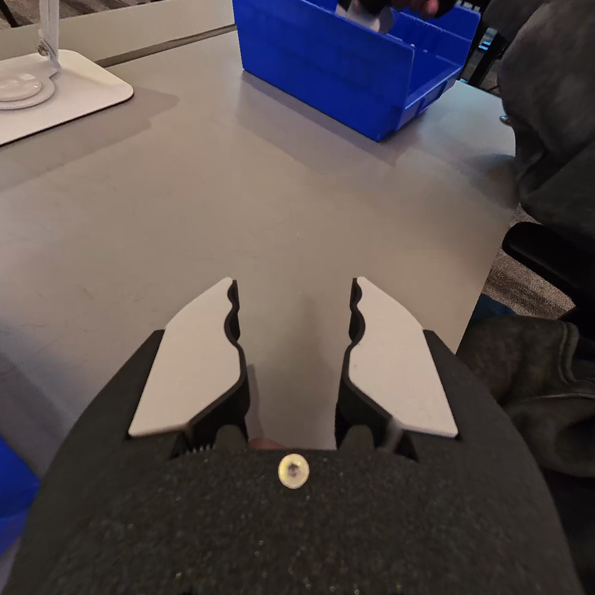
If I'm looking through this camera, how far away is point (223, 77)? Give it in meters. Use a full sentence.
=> Point (223, 77) appears at a camera distance of 0.387 meters.
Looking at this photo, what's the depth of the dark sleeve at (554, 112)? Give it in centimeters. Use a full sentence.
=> The dark sleeve at (554, 112) has a depth from the camera of 25.6 centimeters.
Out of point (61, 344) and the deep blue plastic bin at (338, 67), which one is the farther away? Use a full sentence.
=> Of point (61, 344) and the deep blue plastic bin at (338, 67), the one sitting further away is the deep blue plastic bin at (338, 67).
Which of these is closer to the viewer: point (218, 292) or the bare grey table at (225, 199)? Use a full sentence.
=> Between point (218, 292) and the bare grey table at (225, 199), the lens is nearest to point (218, 292).
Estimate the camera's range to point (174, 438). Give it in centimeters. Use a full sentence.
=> The camera is separated from point (174, 438) by 5.8 centimeters.
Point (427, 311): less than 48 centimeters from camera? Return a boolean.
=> true
